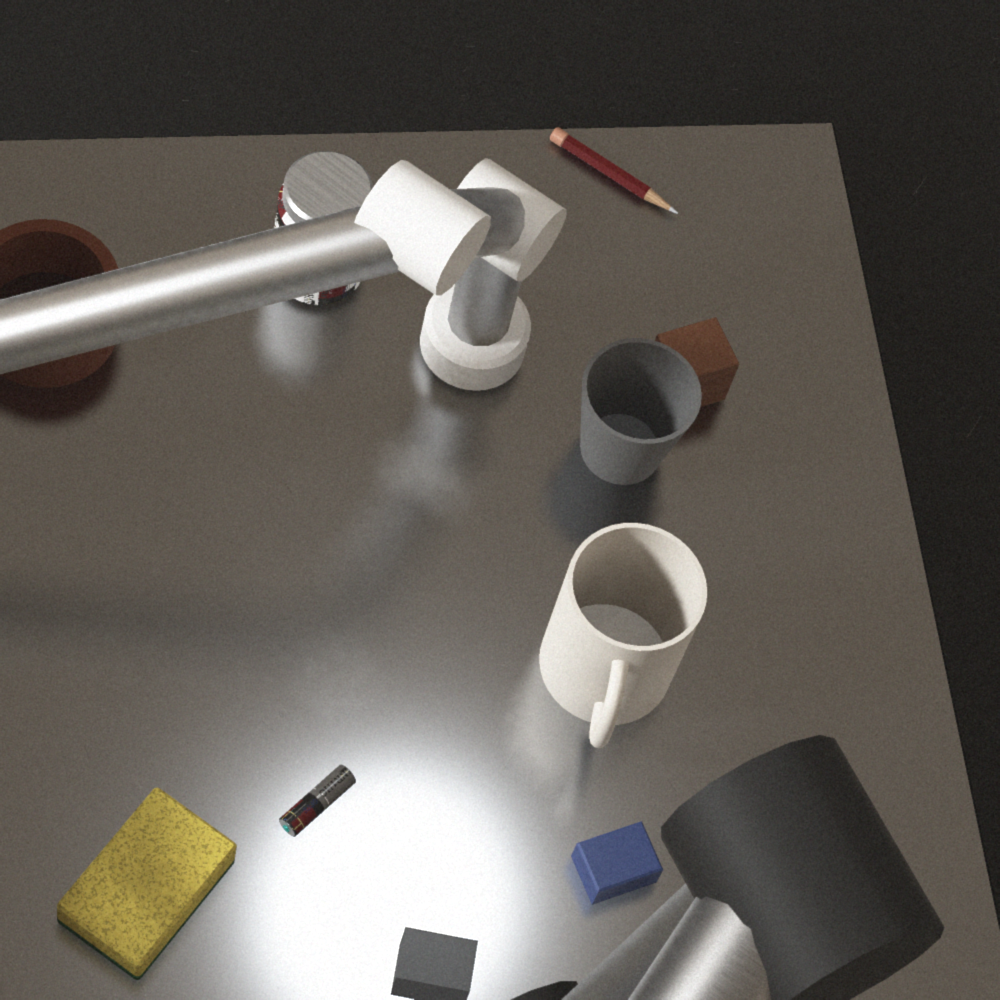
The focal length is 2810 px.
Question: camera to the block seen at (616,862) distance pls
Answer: 1.63 meters

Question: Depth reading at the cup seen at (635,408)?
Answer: 1.79 meters

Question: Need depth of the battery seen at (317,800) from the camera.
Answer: 1.63 meters

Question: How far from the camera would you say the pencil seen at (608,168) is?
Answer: 1.88 meters

